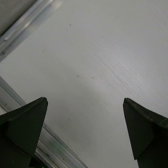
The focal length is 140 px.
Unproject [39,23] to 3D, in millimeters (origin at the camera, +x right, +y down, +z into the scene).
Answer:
(-109, -147, 339)

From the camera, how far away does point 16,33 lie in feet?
1.151

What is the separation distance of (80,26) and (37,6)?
0.409 ft

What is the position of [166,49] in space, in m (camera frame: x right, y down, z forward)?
(0.199, -0.084, 0.324)

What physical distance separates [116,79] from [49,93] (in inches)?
6.42

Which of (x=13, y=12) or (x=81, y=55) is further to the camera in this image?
(x=13, y=12)

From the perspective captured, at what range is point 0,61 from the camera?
0.338 m

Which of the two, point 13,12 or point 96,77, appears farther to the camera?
point 13,12

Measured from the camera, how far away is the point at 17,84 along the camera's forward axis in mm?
334

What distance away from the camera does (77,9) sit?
1.102 ft

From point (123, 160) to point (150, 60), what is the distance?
24.8 centimetres

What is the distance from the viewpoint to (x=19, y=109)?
4.21 inches

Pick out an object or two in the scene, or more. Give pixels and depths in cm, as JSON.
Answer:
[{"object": "aluminium rail", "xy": [15, 101], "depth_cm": 34.0}]

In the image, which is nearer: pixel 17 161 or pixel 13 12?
pixel 17 161

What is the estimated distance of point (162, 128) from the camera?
67mm

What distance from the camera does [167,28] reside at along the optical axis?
0.326 meters

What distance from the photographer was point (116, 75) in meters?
0.327

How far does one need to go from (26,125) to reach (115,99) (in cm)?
25.0
